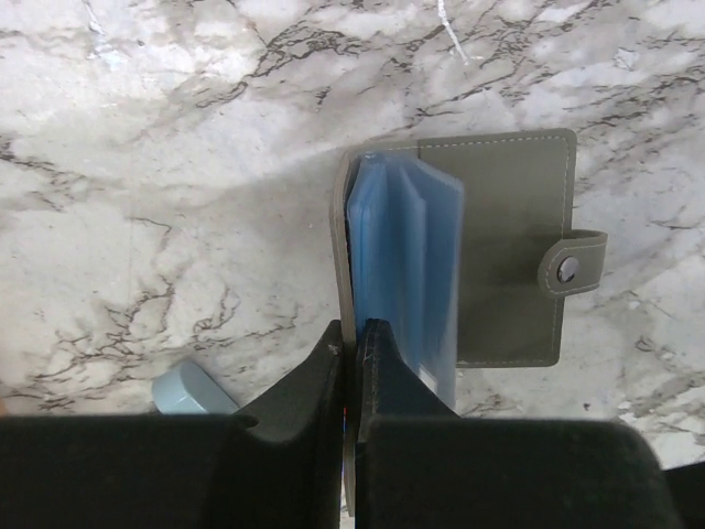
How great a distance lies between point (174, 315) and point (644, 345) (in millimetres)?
247

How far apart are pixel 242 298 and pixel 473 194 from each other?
0.111 m

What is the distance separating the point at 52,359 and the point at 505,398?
224 millimetres

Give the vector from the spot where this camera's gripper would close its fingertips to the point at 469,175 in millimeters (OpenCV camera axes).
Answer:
(43, -54, 32)

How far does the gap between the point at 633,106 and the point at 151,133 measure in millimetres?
205

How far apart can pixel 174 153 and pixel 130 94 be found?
26mm

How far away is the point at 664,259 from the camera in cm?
23.6

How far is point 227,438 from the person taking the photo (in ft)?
0.114

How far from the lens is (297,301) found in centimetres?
22.3

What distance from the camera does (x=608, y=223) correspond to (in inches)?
8.86

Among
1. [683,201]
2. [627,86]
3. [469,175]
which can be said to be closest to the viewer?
[469,175]

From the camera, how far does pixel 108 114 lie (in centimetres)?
18.6

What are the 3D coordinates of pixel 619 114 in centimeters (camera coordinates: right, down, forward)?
(11.9, -6.7, 20.6)

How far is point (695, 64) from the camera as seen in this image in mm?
201

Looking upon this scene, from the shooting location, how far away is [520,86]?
197mm

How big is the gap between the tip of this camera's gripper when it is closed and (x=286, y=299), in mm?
79

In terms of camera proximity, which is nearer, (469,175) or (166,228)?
(469,175)

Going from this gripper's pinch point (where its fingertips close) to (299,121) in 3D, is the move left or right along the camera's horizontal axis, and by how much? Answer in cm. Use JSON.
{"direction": "left", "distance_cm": 2.3}

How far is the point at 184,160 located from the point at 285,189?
41 mm

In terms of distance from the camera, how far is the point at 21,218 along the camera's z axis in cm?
19.6

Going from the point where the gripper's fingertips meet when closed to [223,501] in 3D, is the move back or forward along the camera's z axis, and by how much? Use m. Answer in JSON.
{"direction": "back", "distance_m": 0.115}

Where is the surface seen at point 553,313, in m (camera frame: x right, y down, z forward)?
(0.086, 0.021, 0.199)

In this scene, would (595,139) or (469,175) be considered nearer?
(469,175)

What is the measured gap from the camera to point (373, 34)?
0.185 metres

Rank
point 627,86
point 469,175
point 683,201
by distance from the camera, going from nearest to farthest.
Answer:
point 469,175 < point 627,86 < point 683,201

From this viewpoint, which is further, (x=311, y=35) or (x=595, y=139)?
(x=595, y=139)

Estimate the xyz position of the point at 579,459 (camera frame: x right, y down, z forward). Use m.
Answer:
(0.015, 0.013, 0.031)
